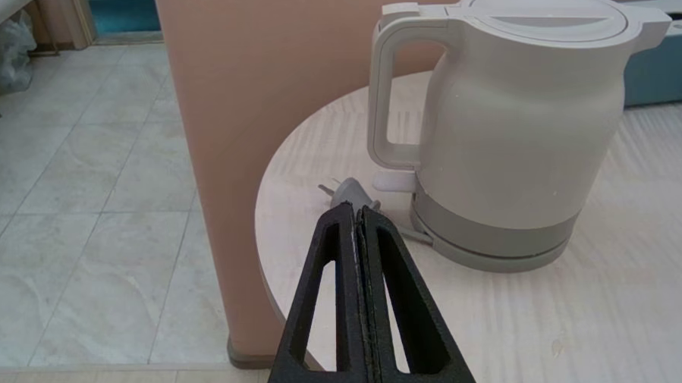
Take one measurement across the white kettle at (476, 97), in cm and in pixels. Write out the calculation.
Physical span: about 18.4 cm
Endpoints: (372, 48), (603, 157)
Span in pixels = sqrt((603 - 372)^2 + (157 - 48)^2) = 255 px
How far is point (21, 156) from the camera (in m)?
1.909
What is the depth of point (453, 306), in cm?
38.5
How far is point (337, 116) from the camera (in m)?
0.596
